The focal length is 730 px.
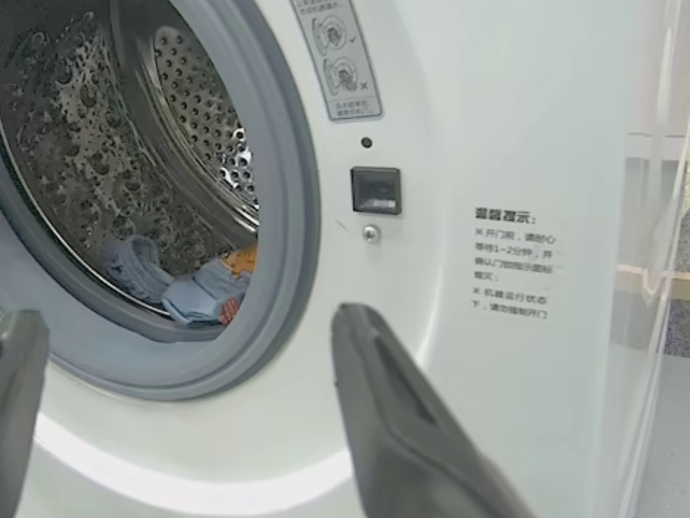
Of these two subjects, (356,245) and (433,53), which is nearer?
(433,53)

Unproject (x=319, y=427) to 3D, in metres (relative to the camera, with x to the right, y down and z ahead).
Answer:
(-0.016, 0.099, 0.435)

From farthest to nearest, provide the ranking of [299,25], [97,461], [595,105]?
1. [97,461]
2. [299,25]
3. [595,105]

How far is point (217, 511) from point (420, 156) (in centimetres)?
29.1

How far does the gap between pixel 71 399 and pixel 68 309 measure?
0.230 ft

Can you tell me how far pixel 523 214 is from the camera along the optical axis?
305mm

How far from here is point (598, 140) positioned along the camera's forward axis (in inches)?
11.11

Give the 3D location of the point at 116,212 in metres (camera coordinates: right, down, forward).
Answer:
(-0.197, -0.040, 0.603)

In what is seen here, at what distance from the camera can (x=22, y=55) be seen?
545mm

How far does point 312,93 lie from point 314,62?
14 millimetres

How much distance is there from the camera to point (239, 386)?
45.8 cm

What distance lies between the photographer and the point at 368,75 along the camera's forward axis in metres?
0.322

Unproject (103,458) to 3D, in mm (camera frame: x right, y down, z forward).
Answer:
(-188, 157, 547)

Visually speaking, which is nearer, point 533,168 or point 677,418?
point 533,168

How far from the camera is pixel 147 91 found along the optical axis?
728 mm

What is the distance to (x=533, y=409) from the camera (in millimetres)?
345

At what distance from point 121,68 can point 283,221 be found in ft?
1.408

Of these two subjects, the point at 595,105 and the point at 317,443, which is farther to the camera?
the point at 317,443

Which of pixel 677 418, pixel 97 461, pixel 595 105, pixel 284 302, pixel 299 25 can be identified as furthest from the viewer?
pixel 677 418

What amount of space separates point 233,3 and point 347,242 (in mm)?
128

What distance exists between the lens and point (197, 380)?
469mm

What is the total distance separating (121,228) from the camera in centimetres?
59.8

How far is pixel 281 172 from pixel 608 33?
15.6cm
